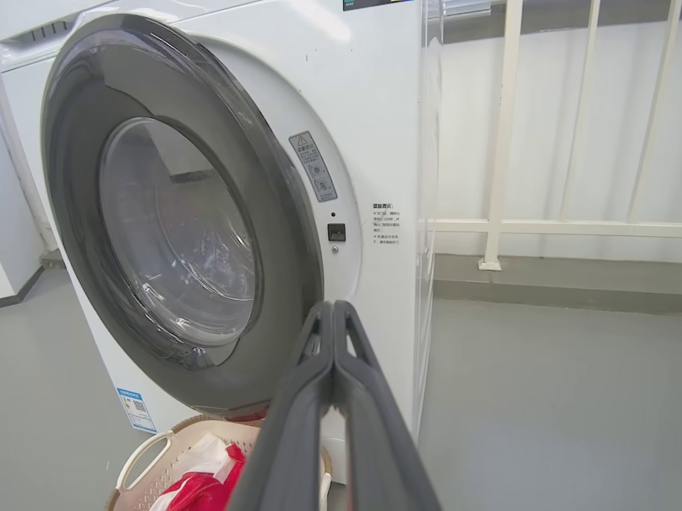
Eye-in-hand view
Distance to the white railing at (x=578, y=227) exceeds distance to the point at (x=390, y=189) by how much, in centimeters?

roughly 67.7cm

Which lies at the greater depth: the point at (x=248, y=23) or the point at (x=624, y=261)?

the point at (x=624, y=261)

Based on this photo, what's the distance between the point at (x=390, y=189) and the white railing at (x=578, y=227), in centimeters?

roughly 92.3cm

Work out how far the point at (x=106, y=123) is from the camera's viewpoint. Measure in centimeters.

roughly 39.3cm

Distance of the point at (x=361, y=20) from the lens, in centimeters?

roughly 30.9cm

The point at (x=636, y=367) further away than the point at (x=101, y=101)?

yes

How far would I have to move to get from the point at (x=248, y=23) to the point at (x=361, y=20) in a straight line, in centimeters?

roughly 11.6cm

